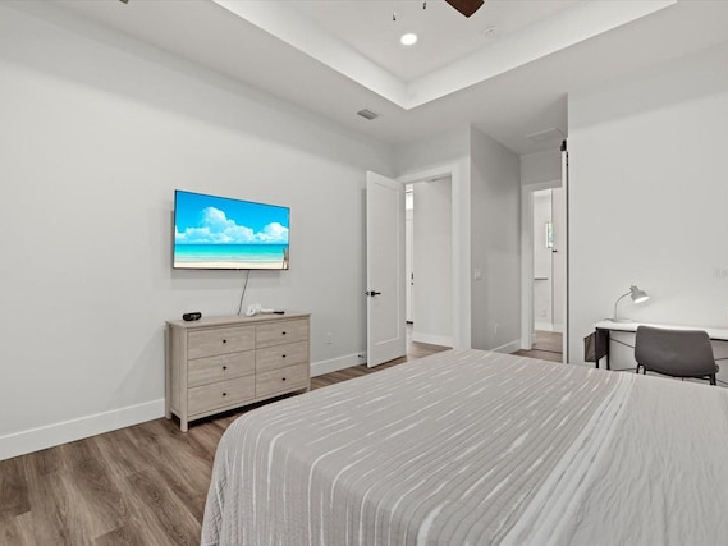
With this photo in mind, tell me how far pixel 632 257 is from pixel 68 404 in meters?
4.47

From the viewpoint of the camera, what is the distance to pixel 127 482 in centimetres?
188

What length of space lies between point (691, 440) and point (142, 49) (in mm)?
3749

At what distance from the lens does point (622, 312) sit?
3.26 meters

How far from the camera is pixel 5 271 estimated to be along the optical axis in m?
2.13

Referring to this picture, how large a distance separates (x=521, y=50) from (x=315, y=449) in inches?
135

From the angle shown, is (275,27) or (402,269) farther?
(402,269)

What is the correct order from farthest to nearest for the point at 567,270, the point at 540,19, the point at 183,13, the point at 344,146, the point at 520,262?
the point at 520,262 > the point at 344,146 > the point at 567,270 > the point at 540,19 > the point at 183,13

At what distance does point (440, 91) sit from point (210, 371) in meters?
3.28

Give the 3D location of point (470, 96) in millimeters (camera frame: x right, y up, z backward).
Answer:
(1030, 1723, -3575)

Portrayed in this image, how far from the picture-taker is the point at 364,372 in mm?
4021

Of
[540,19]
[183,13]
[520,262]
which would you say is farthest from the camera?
[520,262]

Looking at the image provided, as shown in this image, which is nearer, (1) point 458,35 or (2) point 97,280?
(2) point 97,280

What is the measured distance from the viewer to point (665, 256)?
3056 millimetres

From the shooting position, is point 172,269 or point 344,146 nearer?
point 172,269

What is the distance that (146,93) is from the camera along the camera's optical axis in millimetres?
2709

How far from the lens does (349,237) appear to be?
4247mm

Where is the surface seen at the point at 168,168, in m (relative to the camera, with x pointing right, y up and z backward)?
(-1.55, 0.83, -2.81)

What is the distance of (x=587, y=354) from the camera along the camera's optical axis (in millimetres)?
3197

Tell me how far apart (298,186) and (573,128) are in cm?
271

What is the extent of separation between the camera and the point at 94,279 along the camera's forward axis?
2452 mm

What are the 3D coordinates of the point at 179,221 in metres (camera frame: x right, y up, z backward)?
(-1.42, 0.39, -2.74)

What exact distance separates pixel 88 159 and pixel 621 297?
4329 millimetres
